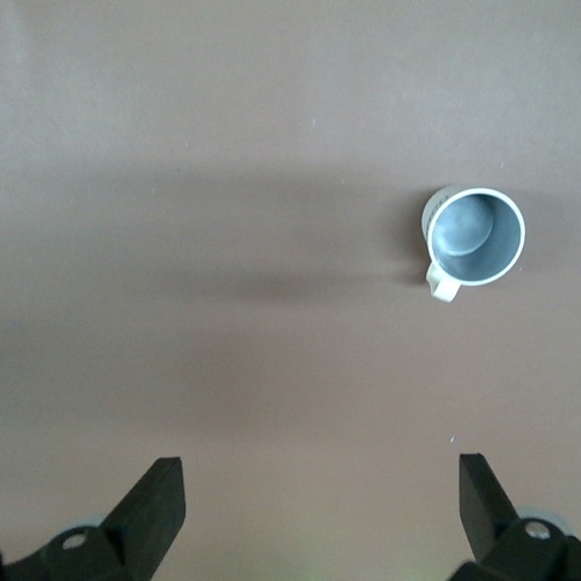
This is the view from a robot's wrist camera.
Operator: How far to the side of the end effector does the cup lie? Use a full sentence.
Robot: The left/right gap between the gripper fingers and the cup measures 139 mm right.
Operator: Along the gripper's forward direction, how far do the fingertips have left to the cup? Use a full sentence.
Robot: Along the tool axis, the cup sits beyond the tool tip by 336 mm.
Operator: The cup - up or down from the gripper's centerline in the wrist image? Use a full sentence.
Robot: To point right at the cup, the image-frame shift for the gripper is up.
